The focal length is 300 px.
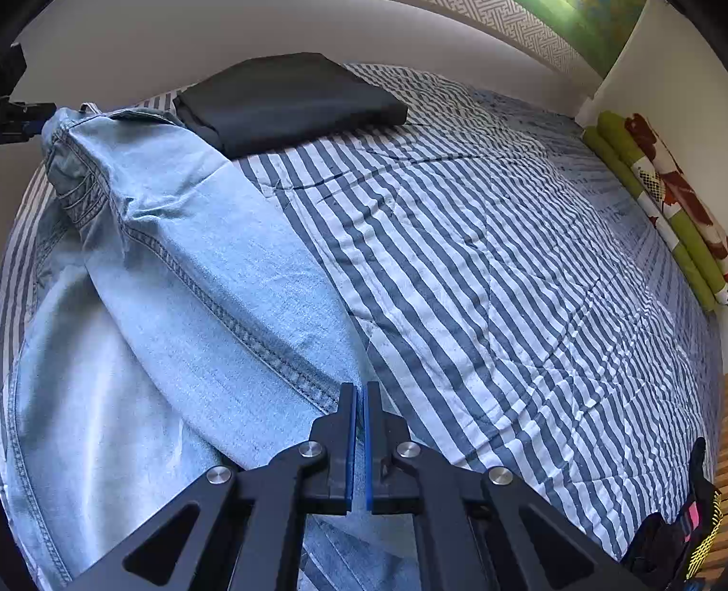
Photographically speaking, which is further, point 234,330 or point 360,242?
point 360,242

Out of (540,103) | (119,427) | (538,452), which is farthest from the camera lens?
(540,103)

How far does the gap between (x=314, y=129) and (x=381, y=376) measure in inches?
11.56

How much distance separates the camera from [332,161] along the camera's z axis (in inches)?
11.68

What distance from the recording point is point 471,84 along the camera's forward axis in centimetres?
71.2

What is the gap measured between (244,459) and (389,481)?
0.293 feet

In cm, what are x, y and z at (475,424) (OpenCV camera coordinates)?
(7.9, 8.8, 18.3)

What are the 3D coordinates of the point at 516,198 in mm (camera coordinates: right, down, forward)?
(205, -133, 349)

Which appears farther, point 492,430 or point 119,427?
point 492,430

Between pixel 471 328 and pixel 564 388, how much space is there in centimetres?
11.1

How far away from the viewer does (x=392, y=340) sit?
202mm

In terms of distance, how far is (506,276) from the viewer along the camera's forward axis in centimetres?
26.2

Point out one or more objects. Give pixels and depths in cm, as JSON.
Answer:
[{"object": "quilt", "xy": [501, 270], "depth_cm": 26.5}, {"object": "jeans", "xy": [191, 270], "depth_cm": 13.8}]

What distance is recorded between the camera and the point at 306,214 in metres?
0.25

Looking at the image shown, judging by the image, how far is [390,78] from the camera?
1.712 ft

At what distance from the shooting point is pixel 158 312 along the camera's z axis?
140mm

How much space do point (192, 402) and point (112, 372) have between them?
0.278 ft

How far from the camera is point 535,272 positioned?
0.28 meters
